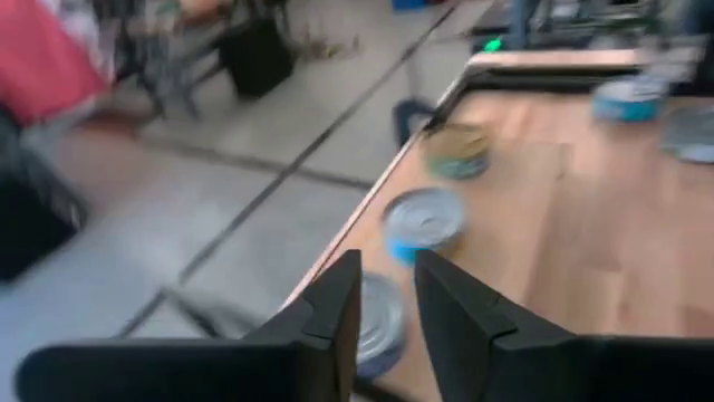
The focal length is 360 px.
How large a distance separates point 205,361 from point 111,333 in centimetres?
198.8

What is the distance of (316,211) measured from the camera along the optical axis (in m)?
1.914

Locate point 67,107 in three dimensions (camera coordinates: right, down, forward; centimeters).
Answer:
(-286.6, -94.9, 351.3)

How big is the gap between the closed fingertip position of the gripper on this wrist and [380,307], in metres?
0.207

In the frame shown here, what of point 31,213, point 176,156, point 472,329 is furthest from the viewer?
point 176,156

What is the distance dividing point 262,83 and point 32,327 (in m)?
2.468

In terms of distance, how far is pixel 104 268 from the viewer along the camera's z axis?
196.1cm

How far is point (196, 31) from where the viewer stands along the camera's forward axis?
3.252 metres

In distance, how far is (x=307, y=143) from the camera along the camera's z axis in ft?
8.170

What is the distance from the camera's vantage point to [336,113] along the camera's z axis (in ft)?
9.036

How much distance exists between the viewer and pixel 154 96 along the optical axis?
3.445m

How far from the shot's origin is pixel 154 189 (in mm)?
2489

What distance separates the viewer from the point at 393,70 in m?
3.091

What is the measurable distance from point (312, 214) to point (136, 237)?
1.095 m

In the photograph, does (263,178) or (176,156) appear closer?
(263,178)

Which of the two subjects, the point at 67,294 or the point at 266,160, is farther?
the point at 266,160

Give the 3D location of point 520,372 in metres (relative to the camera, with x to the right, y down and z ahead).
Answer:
(0.023, 0.024, 0.051)

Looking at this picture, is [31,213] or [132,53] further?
[132,53]

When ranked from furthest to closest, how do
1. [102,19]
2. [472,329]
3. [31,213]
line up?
[102,19] → [31,213] → [472,329]

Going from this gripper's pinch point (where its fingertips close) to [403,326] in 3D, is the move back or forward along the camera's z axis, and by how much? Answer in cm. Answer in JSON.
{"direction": "forward", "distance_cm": 19.7}

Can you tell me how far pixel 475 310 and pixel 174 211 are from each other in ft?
8.041

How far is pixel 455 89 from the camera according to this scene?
70.4 cm

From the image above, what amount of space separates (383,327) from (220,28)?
370.0 centimetres

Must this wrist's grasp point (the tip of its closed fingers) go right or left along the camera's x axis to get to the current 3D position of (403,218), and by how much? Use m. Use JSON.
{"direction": "right", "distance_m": 0.036}

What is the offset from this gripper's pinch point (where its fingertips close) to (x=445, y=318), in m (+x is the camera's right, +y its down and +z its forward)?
(0.009, 0.006, -0.030)

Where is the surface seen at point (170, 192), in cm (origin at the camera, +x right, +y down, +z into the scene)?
(-126.9, -7.9, 241.7)

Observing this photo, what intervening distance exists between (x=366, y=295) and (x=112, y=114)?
4.585m
